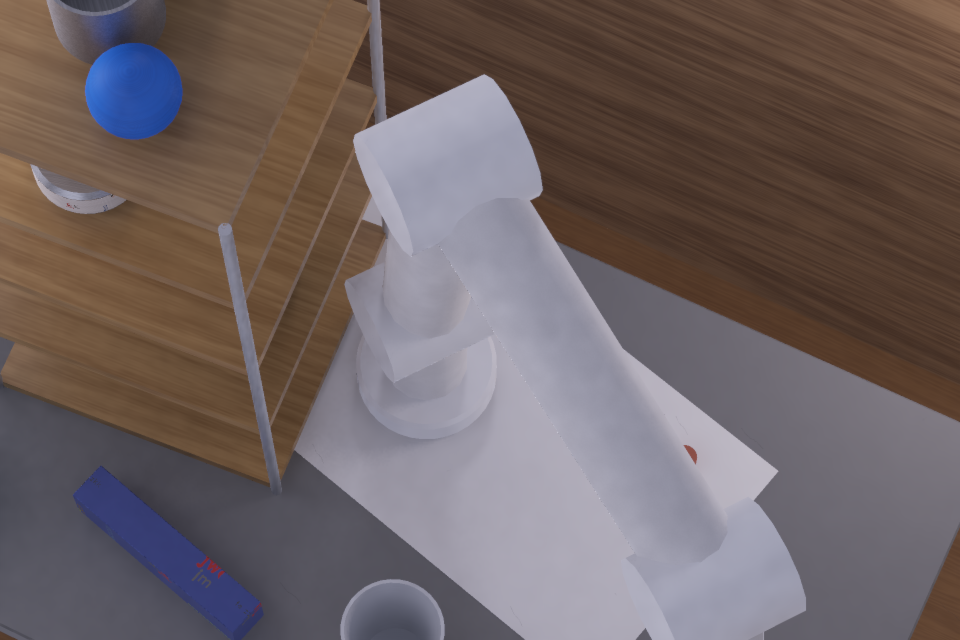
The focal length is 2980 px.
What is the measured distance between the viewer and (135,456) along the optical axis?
2.650 m

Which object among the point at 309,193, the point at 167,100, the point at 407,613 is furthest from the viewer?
the point at 407,613

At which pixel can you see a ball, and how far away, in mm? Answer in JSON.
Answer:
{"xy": [133, 91], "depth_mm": 2029}

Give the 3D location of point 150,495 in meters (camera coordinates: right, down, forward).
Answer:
(-0.291, 0.155, 2.637)

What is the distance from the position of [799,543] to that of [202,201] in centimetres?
78.1

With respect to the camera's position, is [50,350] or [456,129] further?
[50,350]

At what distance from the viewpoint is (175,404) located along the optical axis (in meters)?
2.652

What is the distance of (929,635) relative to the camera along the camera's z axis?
11.046ft

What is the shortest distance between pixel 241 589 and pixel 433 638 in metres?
0.172

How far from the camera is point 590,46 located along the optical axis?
3.113 meters

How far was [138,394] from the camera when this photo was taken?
2.655 meters

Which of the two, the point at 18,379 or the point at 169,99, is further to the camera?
the point at 18,379

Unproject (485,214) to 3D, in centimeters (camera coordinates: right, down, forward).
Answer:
(0.4, -7.4, 210.0)

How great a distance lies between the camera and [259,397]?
2.388 metres

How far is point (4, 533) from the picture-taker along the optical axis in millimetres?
2625

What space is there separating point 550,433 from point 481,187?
0.604m

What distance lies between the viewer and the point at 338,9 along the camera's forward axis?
228.8 cm

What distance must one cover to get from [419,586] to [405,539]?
0.128 metres
